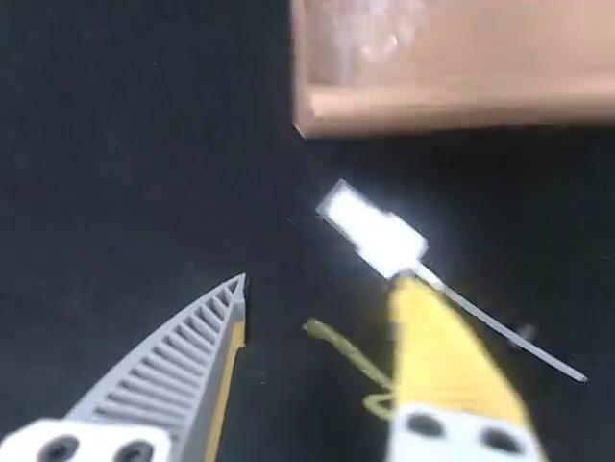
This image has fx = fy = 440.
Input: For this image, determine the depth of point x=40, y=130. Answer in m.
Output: Approx. 0.186 m
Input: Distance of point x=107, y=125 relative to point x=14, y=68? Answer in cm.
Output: Approx. 4.6 cm
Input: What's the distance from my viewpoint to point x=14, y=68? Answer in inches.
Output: Approx. 7.4 in
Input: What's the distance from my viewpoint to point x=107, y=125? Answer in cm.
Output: Approx. 18.8 cm
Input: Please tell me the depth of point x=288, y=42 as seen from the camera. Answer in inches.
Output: Approx. 7.4 in
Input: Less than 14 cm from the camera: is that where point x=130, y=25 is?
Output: No
